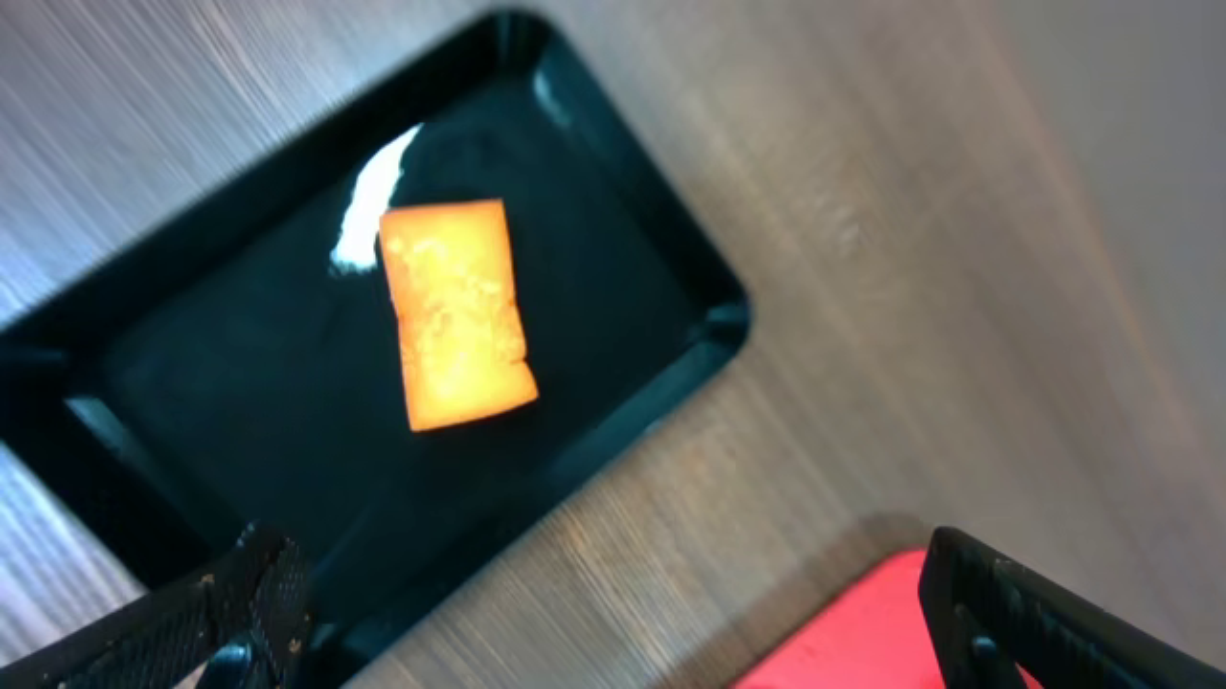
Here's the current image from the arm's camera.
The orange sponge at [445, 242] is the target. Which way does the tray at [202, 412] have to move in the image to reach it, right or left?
right

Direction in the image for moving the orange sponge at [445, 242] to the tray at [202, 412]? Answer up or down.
down

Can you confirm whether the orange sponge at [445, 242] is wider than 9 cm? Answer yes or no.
no

